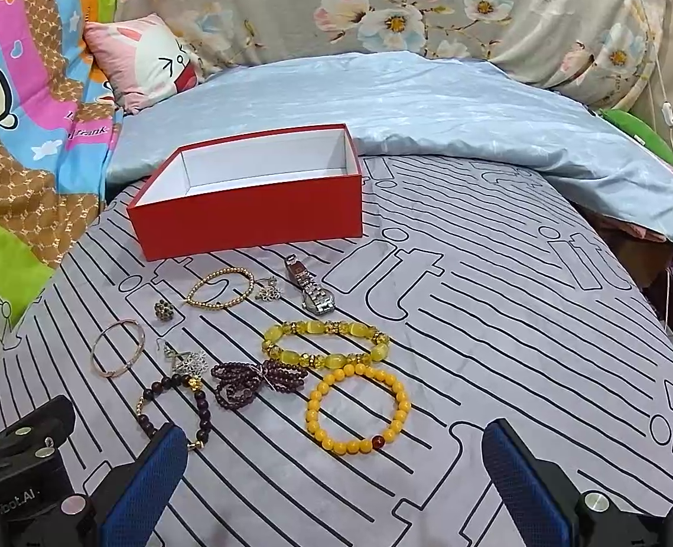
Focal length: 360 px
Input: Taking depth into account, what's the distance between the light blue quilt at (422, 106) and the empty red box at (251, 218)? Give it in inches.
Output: 19.5
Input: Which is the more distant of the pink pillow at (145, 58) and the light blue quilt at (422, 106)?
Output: pink pillow
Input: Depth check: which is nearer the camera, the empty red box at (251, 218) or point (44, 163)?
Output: empty red box at (251, 218)
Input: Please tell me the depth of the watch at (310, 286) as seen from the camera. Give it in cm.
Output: 29.6
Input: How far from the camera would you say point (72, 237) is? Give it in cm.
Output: 46.1
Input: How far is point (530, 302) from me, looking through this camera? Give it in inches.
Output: 10.8
